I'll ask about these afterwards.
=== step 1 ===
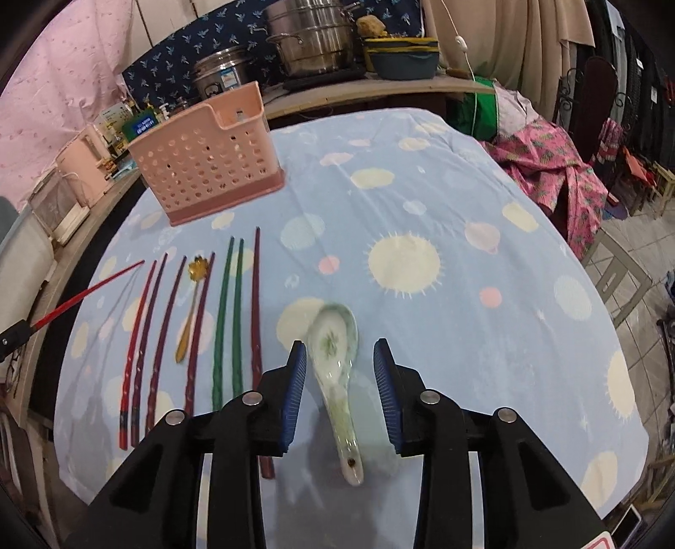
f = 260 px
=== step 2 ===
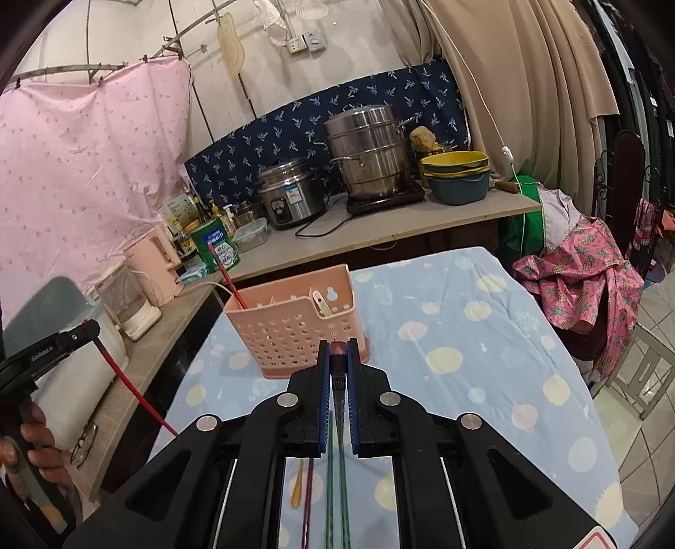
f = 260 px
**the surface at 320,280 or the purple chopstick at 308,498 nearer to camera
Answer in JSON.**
{"estimate": "purple chopstick at 308,498"}

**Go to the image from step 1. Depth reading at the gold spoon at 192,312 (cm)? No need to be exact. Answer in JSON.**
{"estimate_cm": 22}

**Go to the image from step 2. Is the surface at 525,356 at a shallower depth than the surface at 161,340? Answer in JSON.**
{"estimate": true}

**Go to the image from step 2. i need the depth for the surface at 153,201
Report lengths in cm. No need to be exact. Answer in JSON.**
{"estimate_cm": 99}

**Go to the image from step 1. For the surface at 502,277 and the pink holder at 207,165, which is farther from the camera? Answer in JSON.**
{"estimate": "pink holder at 207,165"}

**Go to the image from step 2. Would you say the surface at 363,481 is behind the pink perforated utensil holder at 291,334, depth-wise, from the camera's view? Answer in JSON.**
{"estimate": false}

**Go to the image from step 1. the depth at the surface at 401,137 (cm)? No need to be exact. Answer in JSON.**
{"estimate_cm": 36}

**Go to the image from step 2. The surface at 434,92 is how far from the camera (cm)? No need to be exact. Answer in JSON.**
{"estimate_cm": 85}

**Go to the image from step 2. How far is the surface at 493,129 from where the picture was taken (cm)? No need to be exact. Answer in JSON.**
{"estimate_cm": 83}

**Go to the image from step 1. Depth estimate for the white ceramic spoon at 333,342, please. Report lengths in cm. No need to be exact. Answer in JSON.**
{"estimate_cm": 17}

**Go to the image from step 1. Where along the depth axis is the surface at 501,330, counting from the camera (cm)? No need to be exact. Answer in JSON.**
{"estimate_cm": 16}

